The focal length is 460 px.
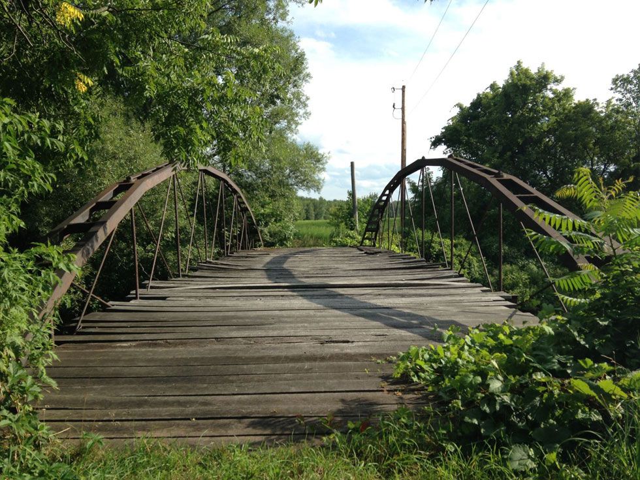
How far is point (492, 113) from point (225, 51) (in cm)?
1997

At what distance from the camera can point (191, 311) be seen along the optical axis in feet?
16.2

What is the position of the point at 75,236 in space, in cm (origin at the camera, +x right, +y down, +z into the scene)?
(-710, -11, 1335)

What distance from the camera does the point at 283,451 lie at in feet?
7.62

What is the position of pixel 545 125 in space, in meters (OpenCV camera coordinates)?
(10.81, -5.47, 22.03)

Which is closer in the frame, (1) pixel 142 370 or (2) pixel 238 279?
(1) pixel 142 370

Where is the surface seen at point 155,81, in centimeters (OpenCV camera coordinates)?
(-212, -204, 593)

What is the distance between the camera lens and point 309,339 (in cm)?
395

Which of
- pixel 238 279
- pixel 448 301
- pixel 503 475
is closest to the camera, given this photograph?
pixel 503 475

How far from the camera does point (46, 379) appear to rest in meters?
2.58

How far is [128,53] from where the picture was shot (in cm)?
614

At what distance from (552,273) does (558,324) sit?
2154cm

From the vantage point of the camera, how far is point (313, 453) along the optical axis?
2.31 meters

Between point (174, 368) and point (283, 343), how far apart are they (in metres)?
0.91

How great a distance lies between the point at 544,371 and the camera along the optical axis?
2.38 metres

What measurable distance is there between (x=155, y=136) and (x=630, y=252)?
17.1 ft

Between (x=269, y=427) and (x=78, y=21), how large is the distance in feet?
15.6

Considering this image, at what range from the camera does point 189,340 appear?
401 centimetres

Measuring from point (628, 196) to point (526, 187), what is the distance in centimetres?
332

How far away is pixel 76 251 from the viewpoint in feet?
13.6

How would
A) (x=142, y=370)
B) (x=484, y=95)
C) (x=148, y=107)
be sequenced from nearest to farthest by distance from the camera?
(x=142, y=370) → (x=148, y=107) → (x=484, y=95)

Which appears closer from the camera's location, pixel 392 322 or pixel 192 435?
pixel 192 435
